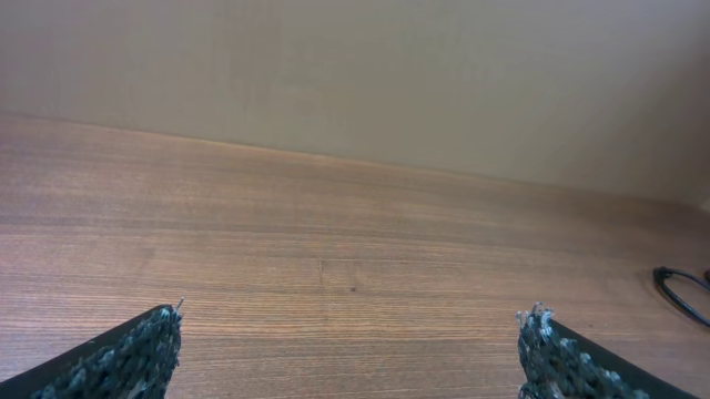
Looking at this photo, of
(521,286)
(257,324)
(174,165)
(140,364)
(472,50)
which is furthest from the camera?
(472,50)

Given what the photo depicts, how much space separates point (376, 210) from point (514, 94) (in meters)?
0.36

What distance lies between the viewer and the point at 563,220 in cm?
62.1

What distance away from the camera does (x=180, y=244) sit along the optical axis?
36.0cm

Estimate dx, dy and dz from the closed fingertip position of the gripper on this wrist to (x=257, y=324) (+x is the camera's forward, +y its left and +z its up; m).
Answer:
(0.202, 0.081, -0.069)

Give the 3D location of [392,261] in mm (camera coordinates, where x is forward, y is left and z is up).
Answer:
(412, -41, -69)

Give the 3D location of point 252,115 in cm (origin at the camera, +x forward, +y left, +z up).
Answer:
(58.6, 17.0, 13.8)

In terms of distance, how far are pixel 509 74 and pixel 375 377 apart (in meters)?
0.56

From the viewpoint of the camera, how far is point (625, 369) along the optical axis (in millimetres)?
65

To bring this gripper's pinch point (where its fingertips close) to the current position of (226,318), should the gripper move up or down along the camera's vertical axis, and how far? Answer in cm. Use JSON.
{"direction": "down", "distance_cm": 6.4}

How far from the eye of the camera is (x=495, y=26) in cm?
57.9

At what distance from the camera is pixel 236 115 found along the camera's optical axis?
582 millimetres

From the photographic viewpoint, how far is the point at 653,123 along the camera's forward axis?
735 millimetres

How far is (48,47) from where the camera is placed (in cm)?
48.9

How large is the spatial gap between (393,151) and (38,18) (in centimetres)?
54.5

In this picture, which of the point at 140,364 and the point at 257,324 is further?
the point at 257,324

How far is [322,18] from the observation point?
53.1 centimetres

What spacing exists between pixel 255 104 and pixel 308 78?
3.77 inches

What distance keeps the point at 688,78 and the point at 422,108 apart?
0.54 meters

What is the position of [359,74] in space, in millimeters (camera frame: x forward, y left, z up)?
(584, -5, 204)

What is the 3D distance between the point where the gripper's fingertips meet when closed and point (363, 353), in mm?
222

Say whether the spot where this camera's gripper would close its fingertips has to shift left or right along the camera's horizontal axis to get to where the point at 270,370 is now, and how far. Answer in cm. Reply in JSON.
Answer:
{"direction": "left", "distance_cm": 6.3}

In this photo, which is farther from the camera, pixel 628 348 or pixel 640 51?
pixel 640 51

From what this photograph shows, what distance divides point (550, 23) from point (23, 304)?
755 mm

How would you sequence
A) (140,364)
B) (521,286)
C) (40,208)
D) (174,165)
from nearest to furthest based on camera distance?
(140,364)
(40,208)
(521,286)
(174,165)

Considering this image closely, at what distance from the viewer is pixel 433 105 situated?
2.074 ft
